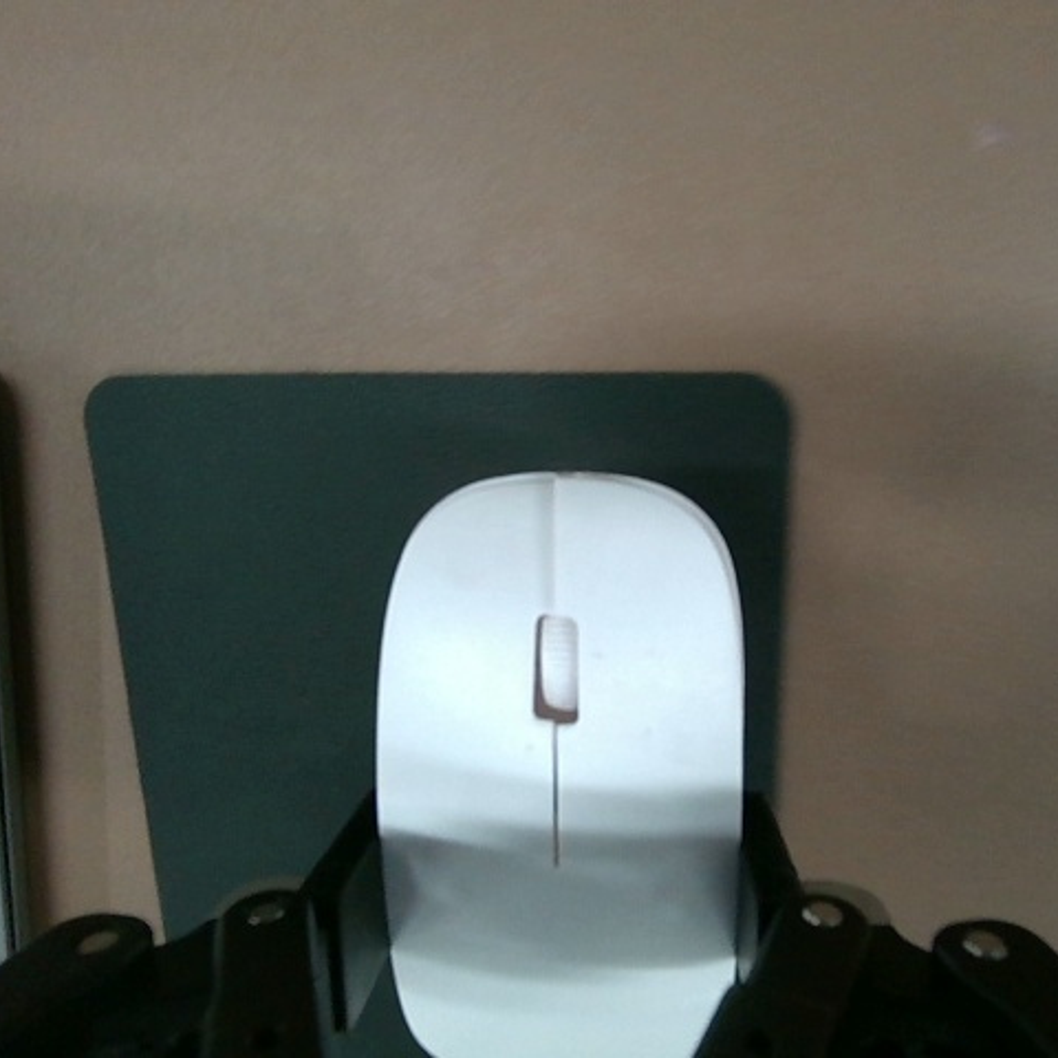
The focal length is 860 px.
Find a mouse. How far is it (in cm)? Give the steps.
Pixel: (560, 662)
Edge pixels: (375, 764), (741, 764)
Span in pixels = 741 - 375 = 366 px
Physical span ~ 5.6 cm
Depth = focal length * physical span / span in pixels = 860 * 5.6 / 366 = 13.2 cm
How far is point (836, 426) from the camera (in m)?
0.185
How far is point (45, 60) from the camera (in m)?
0.183
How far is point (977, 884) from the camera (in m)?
0.207
